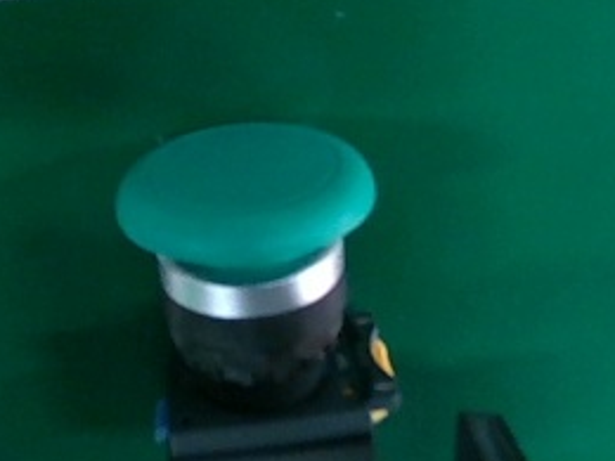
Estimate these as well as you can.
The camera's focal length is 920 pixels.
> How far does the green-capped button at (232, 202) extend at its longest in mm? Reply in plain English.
The physical length of the green-capped button at (232, 202) comes to roughly 40 mm.
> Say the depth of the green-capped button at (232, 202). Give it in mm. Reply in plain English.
The green-capped button at (232, 202) lies at roughly 141 mm from the camera.
